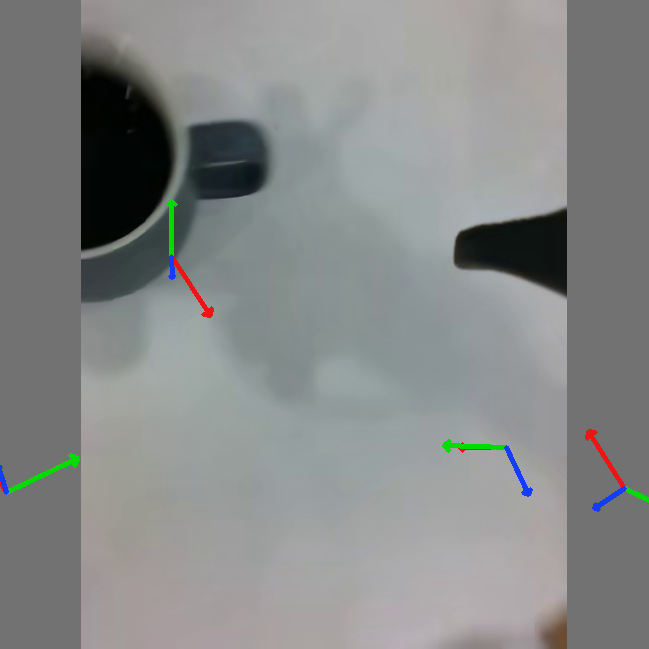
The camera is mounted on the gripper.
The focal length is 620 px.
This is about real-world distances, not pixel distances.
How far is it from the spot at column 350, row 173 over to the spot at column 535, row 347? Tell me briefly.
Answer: Just about 0.151 m.
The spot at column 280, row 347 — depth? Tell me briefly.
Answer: Estimated at 0.321 m.
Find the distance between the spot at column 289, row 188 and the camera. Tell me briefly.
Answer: Roughly 0.327 m.
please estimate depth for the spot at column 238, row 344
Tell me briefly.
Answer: 0.313 m or so.
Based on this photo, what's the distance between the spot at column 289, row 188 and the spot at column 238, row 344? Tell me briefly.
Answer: Around 0.087 m, point to point.
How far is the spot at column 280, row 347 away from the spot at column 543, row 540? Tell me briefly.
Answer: Best guess: 0.193 m.
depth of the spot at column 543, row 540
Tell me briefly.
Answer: I'd estimate 0.363 m.
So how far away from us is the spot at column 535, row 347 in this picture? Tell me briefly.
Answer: Somewhere near 0.369 m.
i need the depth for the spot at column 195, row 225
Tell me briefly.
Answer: Looks like 0.308 m.
